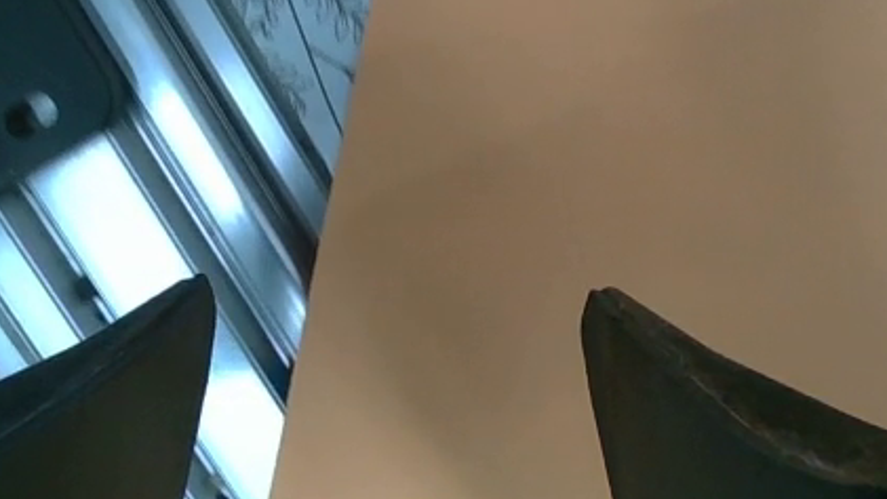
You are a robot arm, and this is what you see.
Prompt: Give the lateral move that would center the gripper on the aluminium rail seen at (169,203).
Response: 4.9cm to the left

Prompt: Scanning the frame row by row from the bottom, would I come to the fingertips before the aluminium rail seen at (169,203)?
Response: yep

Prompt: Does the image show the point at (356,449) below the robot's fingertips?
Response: yep

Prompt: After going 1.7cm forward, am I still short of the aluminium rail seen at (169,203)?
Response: yep

